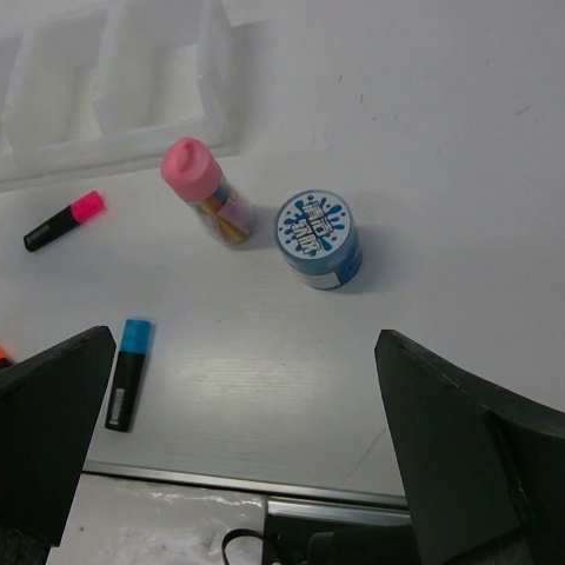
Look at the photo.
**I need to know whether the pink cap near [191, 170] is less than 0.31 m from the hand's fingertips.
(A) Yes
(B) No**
(A) Yes

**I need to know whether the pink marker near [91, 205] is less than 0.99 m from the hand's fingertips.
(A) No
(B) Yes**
(B) Yes

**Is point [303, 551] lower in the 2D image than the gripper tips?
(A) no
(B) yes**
(B) yes

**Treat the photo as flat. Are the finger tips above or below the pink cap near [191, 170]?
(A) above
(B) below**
(B) below

